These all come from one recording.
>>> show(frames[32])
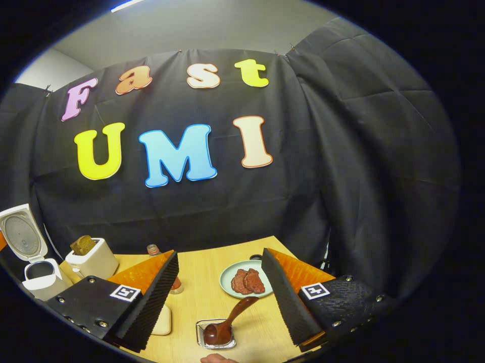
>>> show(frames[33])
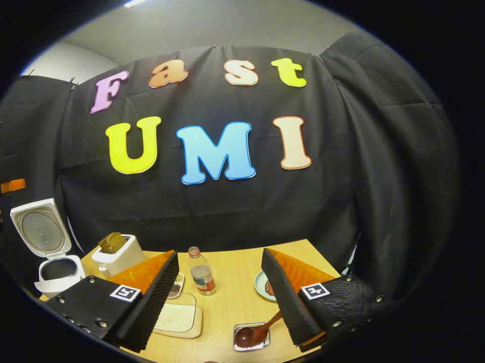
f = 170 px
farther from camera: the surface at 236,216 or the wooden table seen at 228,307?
surface at 236,216

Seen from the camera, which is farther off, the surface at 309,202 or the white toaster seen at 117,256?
surface at 309,202

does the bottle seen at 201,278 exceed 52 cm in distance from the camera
No

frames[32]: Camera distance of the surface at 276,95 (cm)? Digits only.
84.3

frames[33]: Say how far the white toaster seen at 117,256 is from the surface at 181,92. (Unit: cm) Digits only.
86.9

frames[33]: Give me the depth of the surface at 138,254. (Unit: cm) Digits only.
49.0

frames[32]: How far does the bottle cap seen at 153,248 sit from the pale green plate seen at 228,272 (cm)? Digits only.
27.8

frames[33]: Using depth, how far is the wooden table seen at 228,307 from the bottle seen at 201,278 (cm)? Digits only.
14.5

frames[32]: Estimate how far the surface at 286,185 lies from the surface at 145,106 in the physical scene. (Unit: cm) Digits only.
88.6

